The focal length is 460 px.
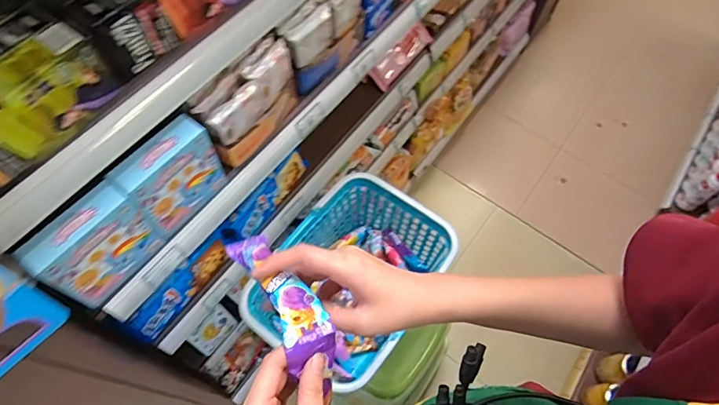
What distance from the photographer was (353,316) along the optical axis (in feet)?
1.22

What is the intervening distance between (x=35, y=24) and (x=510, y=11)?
1587 millimetres

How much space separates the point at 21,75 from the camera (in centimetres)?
41.1

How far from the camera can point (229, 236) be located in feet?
2.74

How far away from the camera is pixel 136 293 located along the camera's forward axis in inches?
24.50

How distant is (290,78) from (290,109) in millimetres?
54

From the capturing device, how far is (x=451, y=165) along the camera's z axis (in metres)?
1.79

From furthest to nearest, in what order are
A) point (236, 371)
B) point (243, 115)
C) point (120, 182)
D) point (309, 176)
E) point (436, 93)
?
point (436, 93) > point (236, 371) > point (309, 176) > point (243, 115) > point (120, 182)

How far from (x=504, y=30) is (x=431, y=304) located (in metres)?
1.60

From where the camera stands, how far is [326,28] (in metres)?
0.71

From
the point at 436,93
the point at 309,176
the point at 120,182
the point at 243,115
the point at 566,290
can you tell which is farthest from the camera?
the point at 436,93

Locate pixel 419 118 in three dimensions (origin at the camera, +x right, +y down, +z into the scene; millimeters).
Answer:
(180, -250, 1371)

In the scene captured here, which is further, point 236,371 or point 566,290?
point 236,371

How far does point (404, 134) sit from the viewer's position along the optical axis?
1339 mm

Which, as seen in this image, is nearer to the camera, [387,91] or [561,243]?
[387,91]

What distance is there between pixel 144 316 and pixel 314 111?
439mm

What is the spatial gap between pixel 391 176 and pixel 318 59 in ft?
2.08

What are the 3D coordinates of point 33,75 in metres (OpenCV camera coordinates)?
(-0.297, -0.115, 0.417)

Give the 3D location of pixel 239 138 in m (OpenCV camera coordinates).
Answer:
(-0.172, -0.091, 0.653)

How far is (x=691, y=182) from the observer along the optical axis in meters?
1.54

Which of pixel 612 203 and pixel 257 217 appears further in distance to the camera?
pixel 612 203

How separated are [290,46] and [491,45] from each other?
1281 millimetres

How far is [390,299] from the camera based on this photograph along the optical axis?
0.37m
